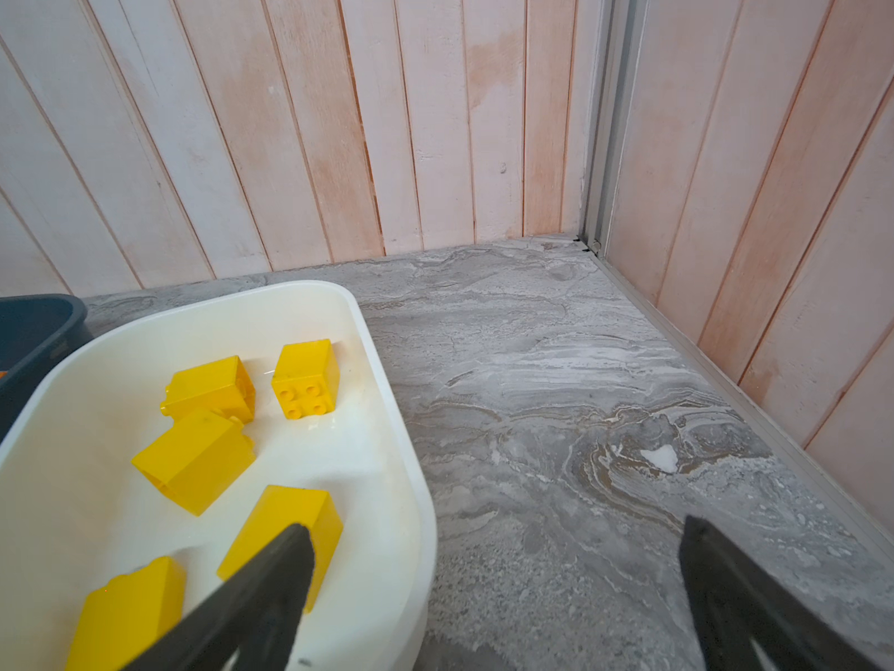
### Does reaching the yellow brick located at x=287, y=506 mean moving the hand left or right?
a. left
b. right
a

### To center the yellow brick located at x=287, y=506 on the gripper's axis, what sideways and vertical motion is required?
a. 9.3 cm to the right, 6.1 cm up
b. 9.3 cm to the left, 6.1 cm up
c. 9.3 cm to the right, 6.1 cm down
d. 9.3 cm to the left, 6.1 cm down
d

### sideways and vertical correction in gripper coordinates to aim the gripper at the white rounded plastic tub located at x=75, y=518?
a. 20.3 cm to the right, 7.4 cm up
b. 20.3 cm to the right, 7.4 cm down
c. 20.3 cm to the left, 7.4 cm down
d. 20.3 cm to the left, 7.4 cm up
c

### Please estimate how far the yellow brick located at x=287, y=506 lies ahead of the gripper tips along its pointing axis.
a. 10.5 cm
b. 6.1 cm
b

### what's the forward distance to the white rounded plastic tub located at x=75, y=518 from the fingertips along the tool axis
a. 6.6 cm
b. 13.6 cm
a

